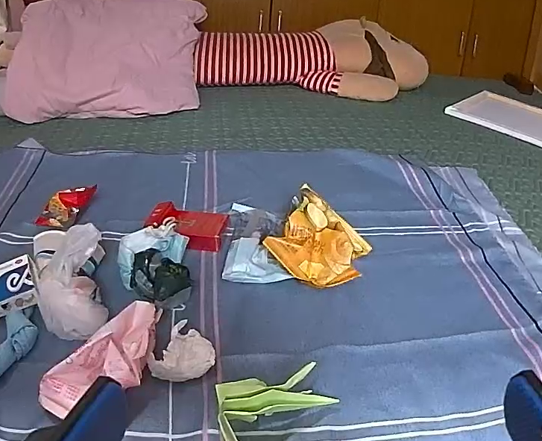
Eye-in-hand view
For this image, is the spot at pixel (475,31) less than 80 cm away from the camera?
a: Yes b: No
Answer: b
closest to cam between the spot at pixel (433,22) and the spot at pixel (187,70)?
a: the spot at pixel (187,70) b: the spot at pixel (433,22)
Answer: a
Let me know the depth of the spot at pixel (446,18).
a: 233 cm b: 154 cm c: 67 cm d: 102 cm
Answer: b
What's the distance to the spot at pixel (318,416) from the camera position?
a: 56 cm b: 36 cm c: 24 cm d: 15 cm
Answer: b
Taking the spot at pixel (206,323) as the reference, how far behind it is the spot at pixel (280,71) in depth?
a: 77 cm b: 204 cm c: 126 cm
Answer: a
How far apart are the spot at pixel (318,416) and the spot at pixel (446,18) in real space, point to point?
a: 281 cm b: 163 cm
Answer: b
